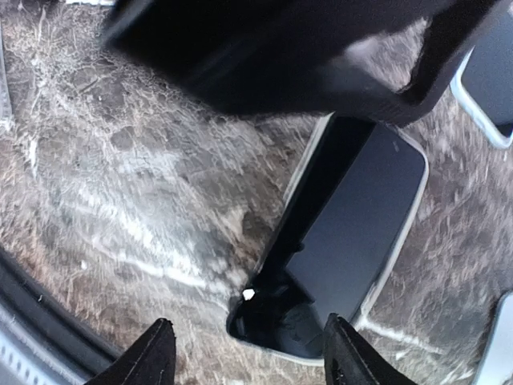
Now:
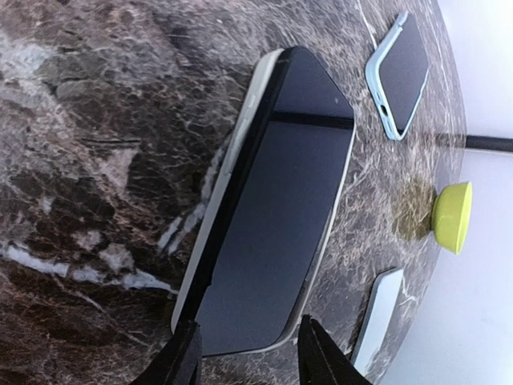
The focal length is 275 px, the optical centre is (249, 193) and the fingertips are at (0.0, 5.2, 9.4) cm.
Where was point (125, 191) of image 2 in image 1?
[241, 236]
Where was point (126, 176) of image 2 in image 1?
[241, 226]
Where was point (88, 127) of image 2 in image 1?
[212, 199]
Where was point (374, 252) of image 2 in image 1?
[494, 271]
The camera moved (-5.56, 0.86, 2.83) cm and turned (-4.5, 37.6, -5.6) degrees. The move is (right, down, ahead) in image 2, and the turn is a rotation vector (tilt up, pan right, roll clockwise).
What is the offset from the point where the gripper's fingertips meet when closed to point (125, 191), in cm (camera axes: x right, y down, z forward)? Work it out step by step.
Same point in image 1: (241, 236)
Lens distortion: too large to triangulate
Estimated depth ≈ 9.4 cm
Right of the camera ≈ -4.6 cm
Down from the camera ≈ -0.1 cm
From the fingertips = (right, down, depth) − fingertips = (-4.6, -0.1, 9.4) − (0.0, 5.2, 9.4) = (-4.6, -5.3, 0.0) cm
If I closed now, would that point be between the fingertips? no
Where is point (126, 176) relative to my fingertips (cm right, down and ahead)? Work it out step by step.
Same point in image 1: (241, 226)
Lens distortion: too large to triangulate
Estimated depth ≈ 9.4 cm
Right of the camera ≈ -4.5 cm
Down from the camera ≈ -0.6 cm
From the fingertips = (right, down, depth) − fingertips = (-4.5, -0.6, 9.4) − (0.0, 5.2, 9.4) = (-4.5, -5.8, 0.0) cm
If I closed now, would that point be between the fingertips? no
